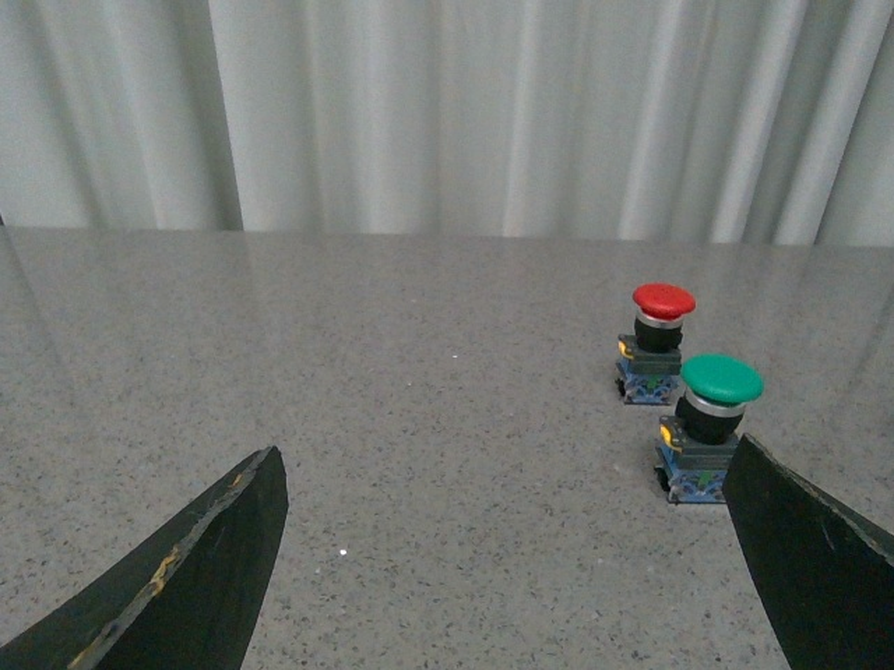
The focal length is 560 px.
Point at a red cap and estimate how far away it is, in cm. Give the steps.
Location: (662, 300)
Opposite edges: (636, 302), (694, 302)
Size in pixels = 694 - 636 = 58 px
Actual size: about 3.5 cm
Distance from the camera = focal length * actual size / size in pixels = 560 * 3.5 / 58 = 33.8 cm
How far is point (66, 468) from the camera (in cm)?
31.7
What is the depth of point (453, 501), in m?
0.298
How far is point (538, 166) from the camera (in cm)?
64.2
